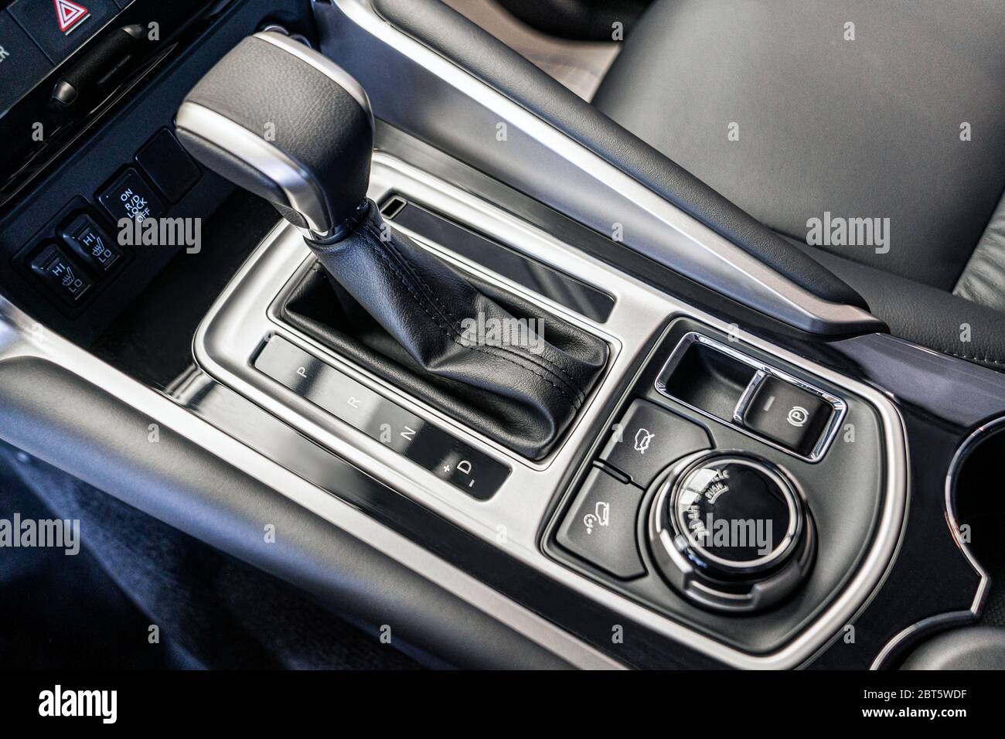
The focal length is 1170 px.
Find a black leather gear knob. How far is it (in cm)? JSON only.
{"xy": [284, 132], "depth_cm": 37.2}
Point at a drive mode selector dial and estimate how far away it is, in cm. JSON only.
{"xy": [730, 532], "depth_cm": 42.3}
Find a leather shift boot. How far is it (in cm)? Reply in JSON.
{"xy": [447, 338], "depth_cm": 45.6}
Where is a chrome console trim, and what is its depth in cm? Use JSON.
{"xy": [526, 475], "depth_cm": 44.8}
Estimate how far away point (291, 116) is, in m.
0.375
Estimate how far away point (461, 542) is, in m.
0.439
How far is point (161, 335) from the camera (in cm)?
47.7
